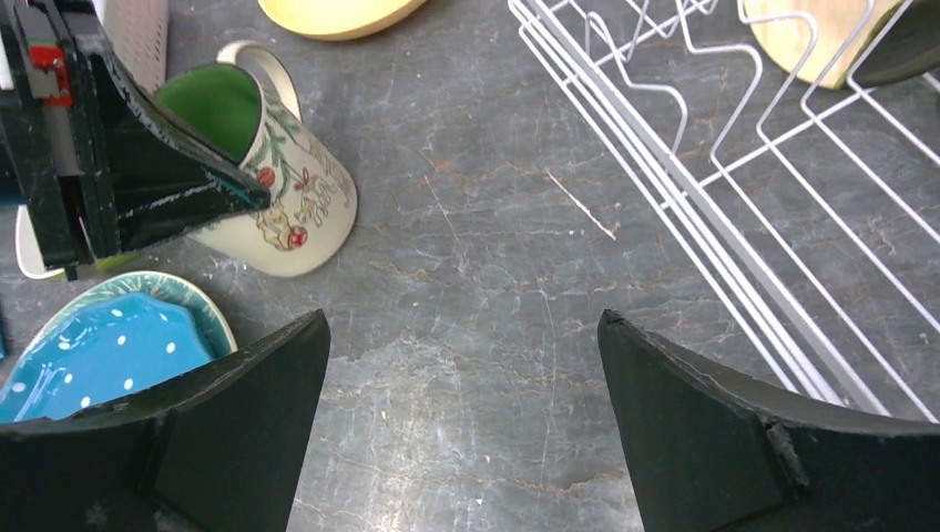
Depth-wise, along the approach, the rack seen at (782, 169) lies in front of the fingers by 0.152 m.
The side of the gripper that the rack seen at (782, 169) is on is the right.
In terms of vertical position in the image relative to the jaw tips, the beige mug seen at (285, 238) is further up.
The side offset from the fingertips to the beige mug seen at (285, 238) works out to 0.116 m to the left.
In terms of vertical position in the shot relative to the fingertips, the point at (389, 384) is further down.
